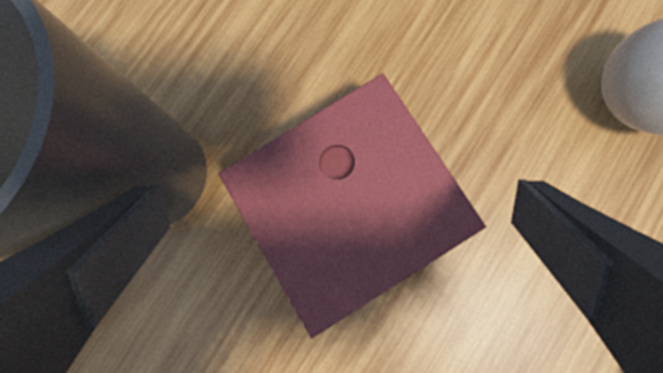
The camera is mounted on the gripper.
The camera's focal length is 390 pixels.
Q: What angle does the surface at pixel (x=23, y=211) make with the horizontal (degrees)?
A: 84 deg
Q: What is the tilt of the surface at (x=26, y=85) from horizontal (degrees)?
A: 84 deg
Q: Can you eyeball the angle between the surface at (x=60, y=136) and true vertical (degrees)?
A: 6 deg
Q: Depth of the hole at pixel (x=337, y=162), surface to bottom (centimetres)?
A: 0.5 cm
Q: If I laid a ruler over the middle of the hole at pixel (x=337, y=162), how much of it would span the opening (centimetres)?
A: 1.2 cm
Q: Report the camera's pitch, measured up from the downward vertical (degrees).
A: 7 deg
